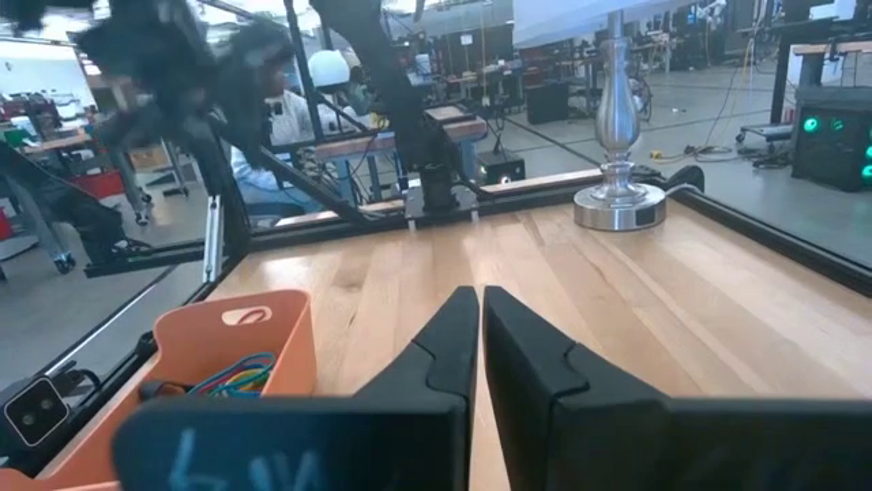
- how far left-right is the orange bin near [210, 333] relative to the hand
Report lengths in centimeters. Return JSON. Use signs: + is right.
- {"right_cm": -21.8}
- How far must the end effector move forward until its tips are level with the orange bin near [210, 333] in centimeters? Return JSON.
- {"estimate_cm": 25.5}
